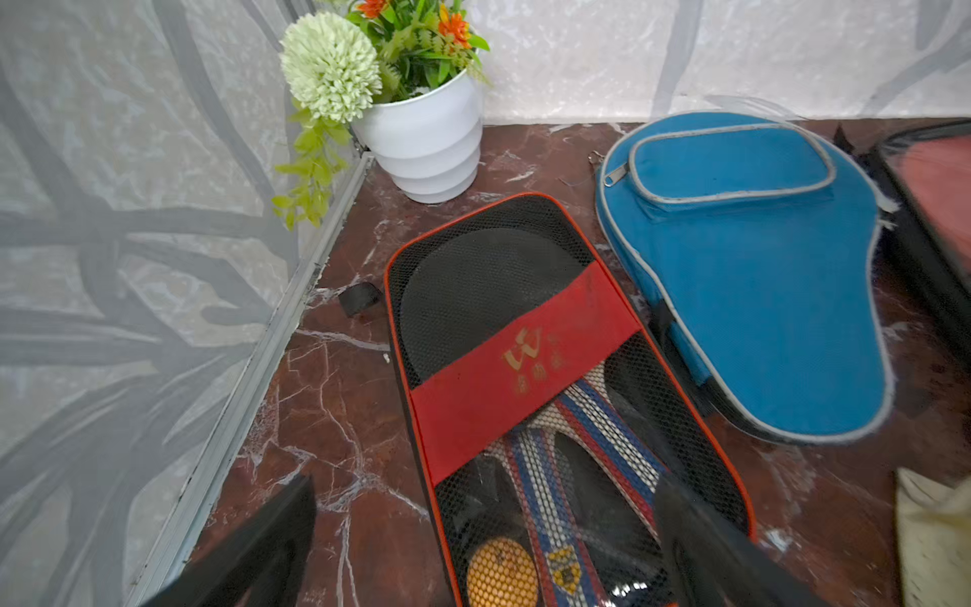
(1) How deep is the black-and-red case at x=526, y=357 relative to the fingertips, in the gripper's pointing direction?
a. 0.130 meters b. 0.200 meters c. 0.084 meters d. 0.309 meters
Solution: a.
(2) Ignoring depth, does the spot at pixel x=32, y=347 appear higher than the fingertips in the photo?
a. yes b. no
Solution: a.
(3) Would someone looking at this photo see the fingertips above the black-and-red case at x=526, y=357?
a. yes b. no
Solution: b.
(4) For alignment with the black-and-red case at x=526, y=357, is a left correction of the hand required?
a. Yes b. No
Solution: b.
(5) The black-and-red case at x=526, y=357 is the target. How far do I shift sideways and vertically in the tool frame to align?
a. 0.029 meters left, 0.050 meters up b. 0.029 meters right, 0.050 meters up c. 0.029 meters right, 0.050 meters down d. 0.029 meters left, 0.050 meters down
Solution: c.
